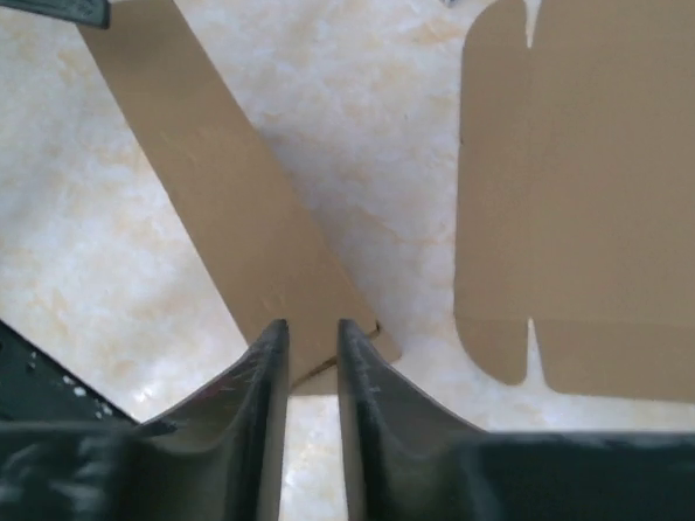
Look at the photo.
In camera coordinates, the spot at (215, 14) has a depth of 53.9 cm.
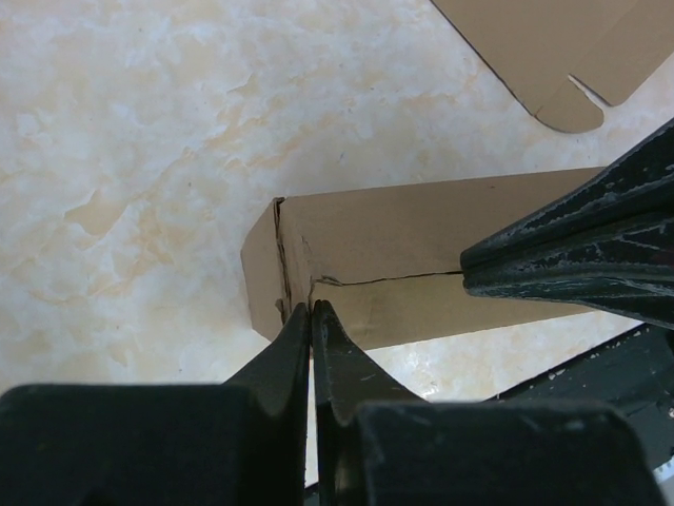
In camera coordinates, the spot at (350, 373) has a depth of 8.8 cm.
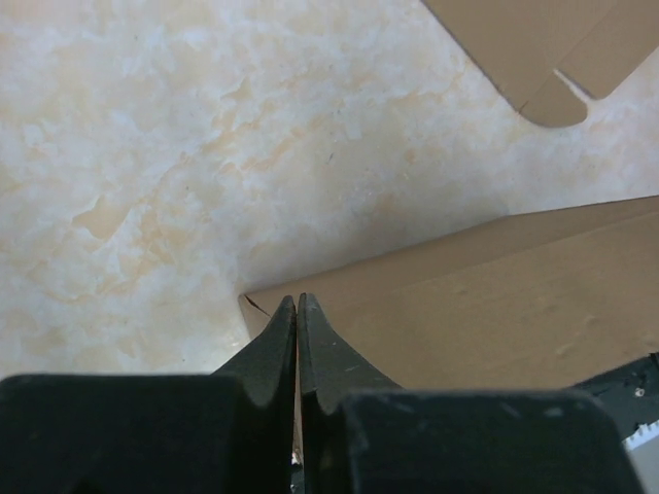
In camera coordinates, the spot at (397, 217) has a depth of 39.4 cm.
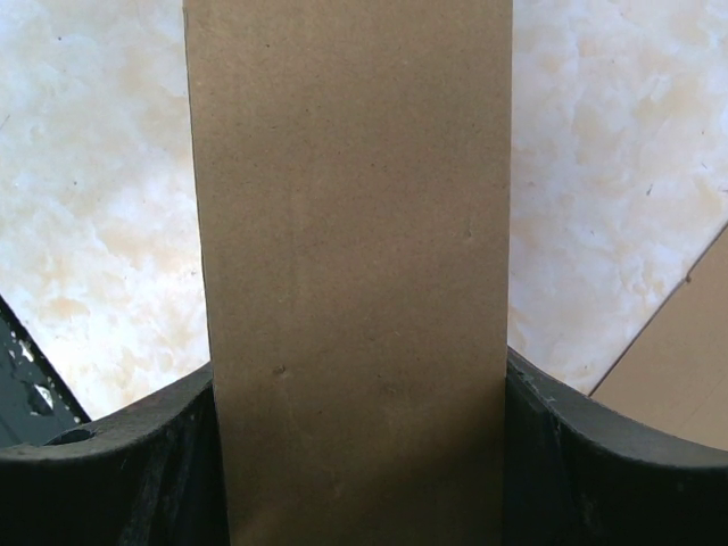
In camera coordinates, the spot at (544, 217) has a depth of 27.7 cm.
